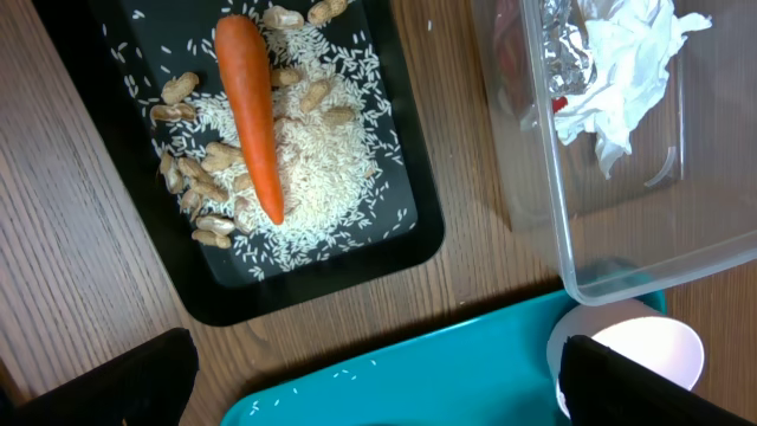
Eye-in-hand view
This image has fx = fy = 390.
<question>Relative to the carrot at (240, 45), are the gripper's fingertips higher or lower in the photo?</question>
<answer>lower</answer>
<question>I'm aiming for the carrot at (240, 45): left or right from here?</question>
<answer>left</answer>
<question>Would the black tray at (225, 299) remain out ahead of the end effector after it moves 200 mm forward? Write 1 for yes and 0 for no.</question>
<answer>0</answer>
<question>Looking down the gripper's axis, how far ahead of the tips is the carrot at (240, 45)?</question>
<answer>17.8 cm</answer>
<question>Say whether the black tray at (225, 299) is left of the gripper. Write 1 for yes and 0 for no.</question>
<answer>1</answer>
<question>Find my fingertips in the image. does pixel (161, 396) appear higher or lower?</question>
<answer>lower</answer>
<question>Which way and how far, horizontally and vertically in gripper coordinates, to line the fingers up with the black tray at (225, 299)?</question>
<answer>11.7 cm left, then 11.4 cm down</answer>
